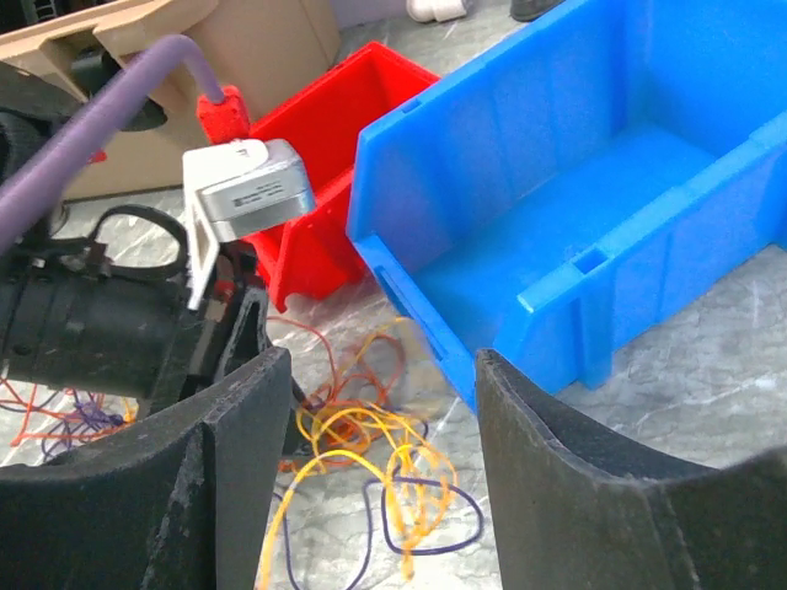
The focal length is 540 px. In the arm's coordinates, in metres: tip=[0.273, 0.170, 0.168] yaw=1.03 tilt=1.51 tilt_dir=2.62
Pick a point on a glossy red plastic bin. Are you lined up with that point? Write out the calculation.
Glossy red plastic bin: pixel (312, 263)
Spot straight below the gripper: (493, 506)
Error right in the picture ≈ -0.094 m
Error up in the picture ≈ 0.147 m
Picture right, in the arm's axes = (cos(yaw), sin(yaw)) = (cos(1.03), sin(1.03)) = (0.515, 0.857)
Picture up, in the arm's axes = (-sin(yaw), cos(yaw)) = (-0.857, 0.515)
Move = error right · picture right + error up · picture up = -0.094 · (0.515, 0.857) + 0.147 · (-0.857, 0.515) = (-0.174, -0.005) m
Goal = tip + move = (0.273, 0.170) + (-0.174, -0.005) = (0.099, 0.165) m
Distance to move = √((-0.174)² + (-0.005)²) = 0.174 m
Lined up (within 0.02 m)? 0.174 ≥ 0.02, so no
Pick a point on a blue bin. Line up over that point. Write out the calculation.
Blue bin: pixel (627, 150)
Spot straight below the gripper: (493, 506)
Error right in the picture ≈ 0.116 m
Error up in the picture ≈ 0.222 m
Picture right, in the arm's axes = (cos(yaw), sin(yaw)) = (cos(1.03), sin(1.03)) = (0.515, 0.857)
Picture up, in the arm's axes = (-sin(yaw), cos(yaw)) = (-0.857, 0.515)
Move = error right · picture right + error up · picture up = 0.116 · (0.515, 0.857) + 0.222 · (-0.857, 0.515) = (-0.131, 0.214) m
Goal = tip + move = (0.273, 0.170) + (-0.131, 0.214) = (0.142, 0.384) m
Distance to move = √((-0.131)² + 0.214²) = 0.251 m
Lined up before moving (within 0.02 m)? 0.251 ≥ 0.02, so no
